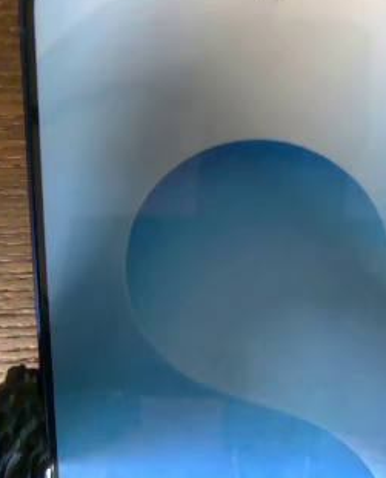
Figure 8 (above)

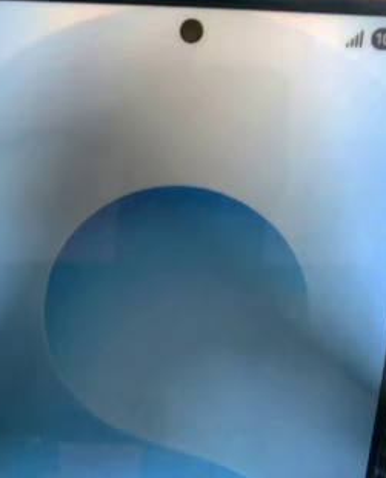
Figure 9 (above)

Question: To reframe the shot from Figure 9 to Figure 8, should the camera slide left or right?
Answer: Left

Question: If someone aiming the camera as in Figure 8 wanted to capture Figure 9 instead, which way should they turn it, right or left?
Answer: Right

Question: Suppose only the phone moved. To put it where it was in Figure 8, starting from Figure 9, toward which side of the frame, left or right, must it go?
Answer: Right

